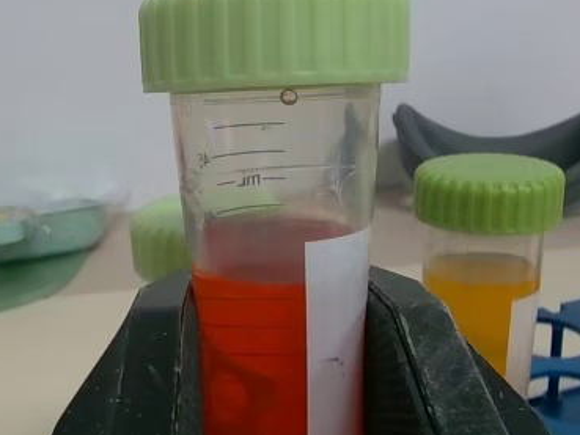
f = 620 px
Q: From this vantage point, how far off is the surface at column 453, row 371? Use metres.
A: 0.068 m
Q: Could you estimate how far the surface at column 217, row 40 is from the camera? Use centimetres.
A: 7.1 cm
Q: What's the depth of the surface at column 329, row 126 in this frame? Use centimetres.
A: 7.7 cm
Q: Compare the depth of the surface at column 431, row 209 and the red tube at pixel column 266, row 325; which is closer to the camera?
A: The red tube at pixel column 266, row 325
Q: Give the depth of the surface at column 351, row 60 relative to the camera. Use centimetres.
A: 7.4 cm
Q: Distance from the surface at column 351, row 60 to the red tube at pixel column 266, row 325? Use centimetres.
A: 3.4 cm
